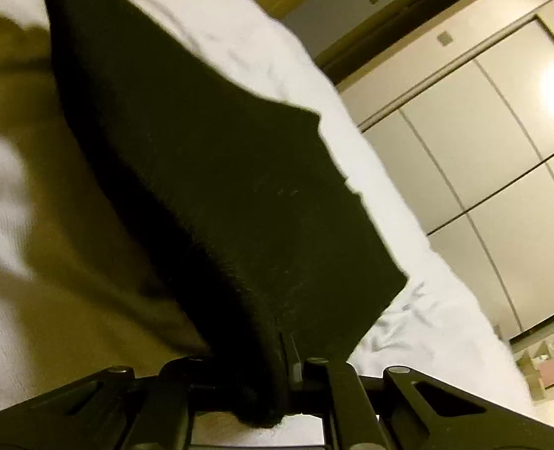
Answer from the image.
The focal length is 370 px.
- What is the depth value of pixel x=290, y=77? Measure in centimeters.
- 86.6 cm
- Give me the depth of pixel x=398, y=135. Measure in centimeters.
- 234.5 cm
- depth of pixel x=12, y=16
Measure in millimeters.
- 211 mm
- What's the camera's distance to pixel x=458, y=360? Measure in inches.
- 21.8 in
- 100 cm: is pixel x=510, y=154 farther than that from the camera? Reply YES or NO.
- YES
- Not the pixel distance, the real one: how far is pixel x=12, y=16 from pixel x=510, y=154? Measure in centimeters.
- 247.8 cm
